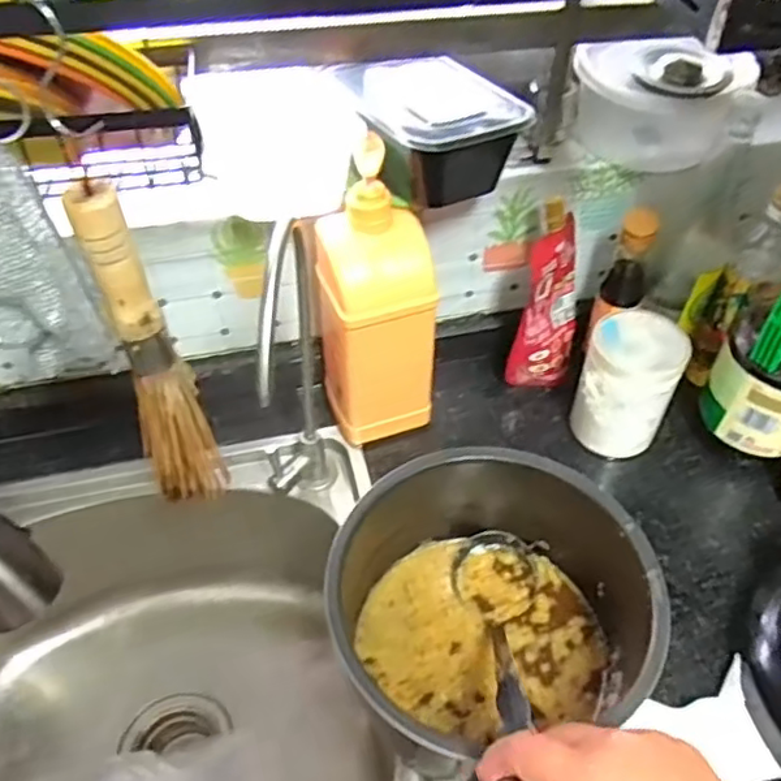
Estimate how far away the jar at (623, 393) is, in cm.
68.5
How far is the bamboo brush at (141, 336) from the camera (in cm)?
45.4
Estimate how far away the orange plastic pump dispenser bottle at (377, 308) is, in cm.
62.8
